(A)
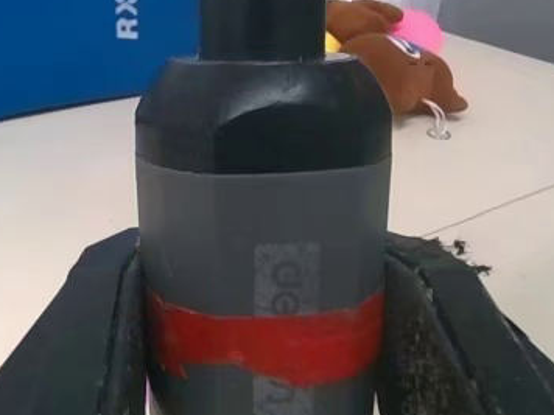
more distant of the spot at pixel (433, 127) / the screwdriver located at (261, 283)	The spot at pixel (433, 127)
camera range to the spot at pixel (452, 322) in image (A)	7.0cm
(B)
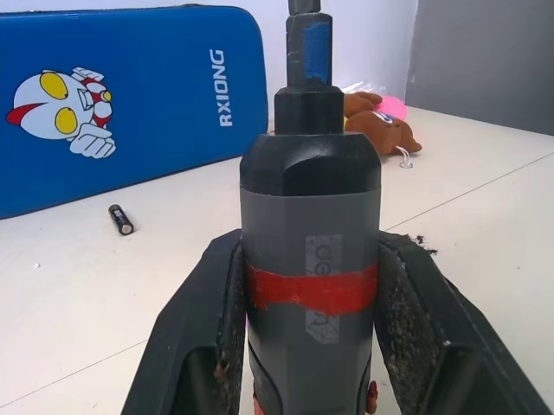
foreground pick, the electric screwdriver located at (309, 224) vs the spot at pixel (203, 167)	The electric screwdriver located at (309, 224)
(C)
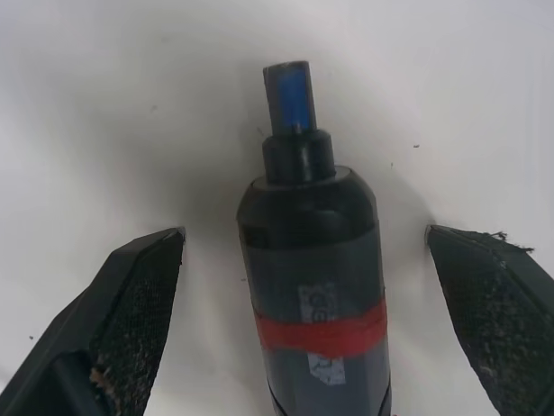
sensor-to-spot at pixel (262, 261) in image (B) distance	7.7cm
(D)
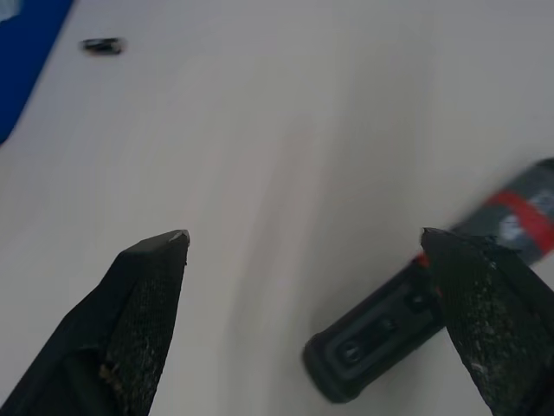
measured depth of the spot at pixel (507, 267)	6.9cm
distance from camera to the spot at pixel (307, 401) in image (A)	7.7cm
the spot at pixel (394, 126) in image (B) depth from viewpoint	44.6cm
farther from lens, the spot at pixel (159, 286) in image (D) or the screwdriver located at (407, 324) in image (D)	The screwdriver located at (407, 324) in image (D)
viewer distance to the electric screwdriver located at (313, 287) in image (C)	7.8cm
